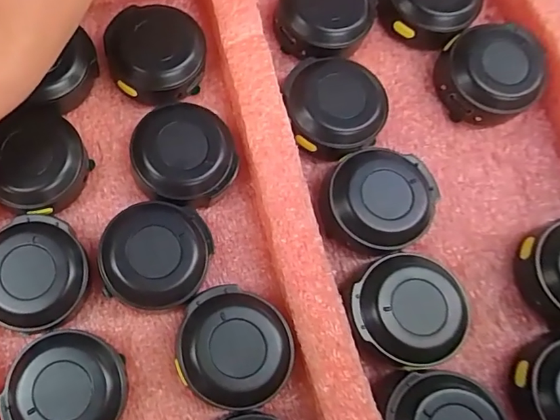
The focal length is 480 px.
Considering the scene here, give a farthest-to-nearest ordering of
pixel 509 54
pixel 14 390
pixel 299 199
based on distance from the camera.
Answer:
1. pixel 509 54
2. pixel 299 199
3. pixel 14 390

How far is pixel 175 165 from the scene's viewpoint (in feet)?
0.432

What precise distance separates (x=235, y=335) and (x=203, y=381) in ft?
0.046

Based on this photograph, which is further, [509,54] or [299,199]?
[509,54]

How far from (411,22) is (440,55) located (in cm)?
1.4

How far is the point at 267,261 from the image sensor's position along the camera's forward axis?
13.9cm

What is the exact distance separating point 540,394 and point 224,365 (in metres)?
0.080

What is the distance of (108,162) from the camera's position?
137mm

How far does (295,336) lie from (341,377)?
14 millimetres

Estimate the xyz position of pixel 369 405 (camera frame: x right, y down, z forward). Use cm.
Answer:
(2.1, 4.8, 12.3)

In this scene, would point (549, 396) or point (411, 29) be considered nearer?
point (549, 396)

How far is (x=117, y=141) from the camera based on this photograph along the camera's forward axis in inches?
5.50

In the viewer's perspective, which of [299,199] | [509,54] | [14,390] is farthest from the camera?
[509,54]

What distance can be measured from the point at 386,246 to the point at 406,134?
1.62 inches

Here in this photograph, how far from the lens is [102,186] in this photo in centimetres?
13.5

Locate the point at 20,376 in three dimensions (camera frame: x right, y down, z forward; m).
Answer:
(-0.064, 0.041, 0.106)

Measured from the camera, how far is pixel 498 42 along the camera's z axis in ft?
0.532

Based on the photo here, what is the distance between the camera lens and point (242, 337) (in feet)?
0.396

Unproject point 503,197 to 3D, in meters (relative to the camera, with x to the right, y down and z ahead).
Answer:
(0.065, -0.003, 0.163)

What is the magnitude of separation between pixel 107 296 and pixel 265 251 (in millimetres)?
47

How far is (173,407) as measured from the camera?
12.2cm

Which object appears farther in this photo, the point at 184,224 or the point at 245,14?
the point at 245,14

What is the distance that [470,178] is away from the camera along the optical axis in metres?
0.164
